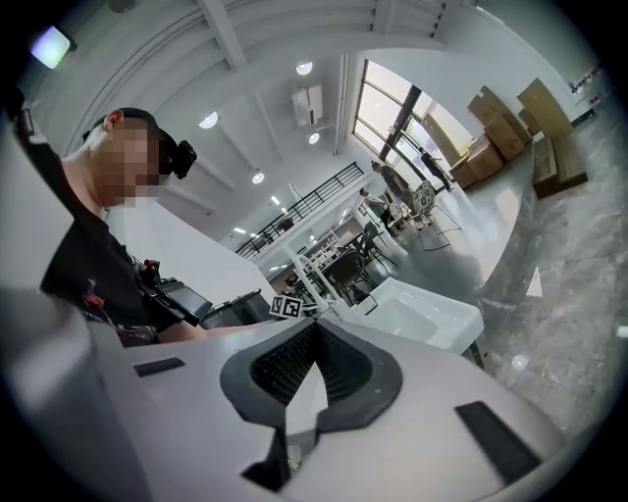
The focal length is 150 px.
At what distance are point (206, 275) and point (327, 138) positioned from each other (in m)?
7.692

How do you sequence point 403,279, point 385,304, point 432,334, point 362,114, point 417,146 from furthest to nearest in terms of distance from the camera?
point 362,114 → point 417,146 → point 403,279 → point 385,304 → point 432,334

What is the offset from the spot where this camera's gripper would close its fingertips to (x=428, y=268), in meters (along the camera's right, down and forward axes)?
(1.230, 0.206, 1.294)

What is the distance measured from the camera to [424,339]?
0.261 metres

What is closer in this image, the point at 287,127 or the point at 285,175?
the point at 287,127

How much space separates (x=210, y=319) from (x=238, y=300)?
640 mm

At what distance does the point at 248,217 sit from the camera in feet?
24.382

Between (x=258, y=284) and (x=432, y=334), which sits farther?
(x=258, y=284)

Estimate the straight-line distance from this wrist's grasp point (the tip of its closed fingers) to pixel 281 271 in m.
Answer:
8.170

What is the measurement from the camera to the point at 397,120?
3.463 meters

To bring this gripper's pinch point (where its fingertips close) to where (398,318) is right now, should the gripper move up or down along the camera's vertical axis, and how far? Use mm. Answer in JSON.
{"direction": "down", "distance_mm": 185}

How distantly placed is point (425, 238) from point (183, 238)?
4414 mm

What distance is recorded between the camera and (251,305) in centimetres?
188.8

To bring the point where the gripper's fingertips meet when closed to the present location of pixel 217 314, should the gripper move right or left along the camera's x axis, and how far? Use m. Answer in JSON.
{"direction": "left", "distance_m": 0.955}

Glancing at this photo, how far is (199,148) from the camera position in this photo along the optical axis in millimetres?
3842

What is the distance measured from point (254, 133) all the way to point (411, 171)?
6.084 m

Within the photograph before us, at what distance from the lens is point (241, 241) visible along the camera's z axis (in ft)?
25.061

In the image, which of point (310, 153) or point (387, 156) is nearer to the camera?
point (387, 156)

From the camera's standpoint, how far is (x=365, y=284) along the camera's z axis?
7.709 feet

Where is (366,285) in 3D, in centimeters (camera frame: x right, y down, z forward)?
(79.8, 66.4, 227.9)

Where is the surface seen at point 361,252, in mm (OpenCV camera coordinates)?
(634, 111, 2055)

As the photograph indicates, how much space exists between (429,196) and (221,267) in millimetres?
3839

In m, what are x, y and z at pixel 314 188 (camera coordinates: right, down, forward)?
(-0.123, -2.911, 7.454)

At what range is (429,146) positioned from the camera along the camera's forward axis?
10.947 ft

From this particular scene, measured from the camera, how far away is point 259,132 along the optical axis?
475.2 cm

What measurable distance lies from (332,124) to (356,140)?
1283 millimetres

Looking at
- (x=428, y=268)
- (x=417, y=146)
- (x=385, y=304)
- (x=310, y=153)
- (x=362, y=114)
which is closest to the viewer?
(x=385, y=304)
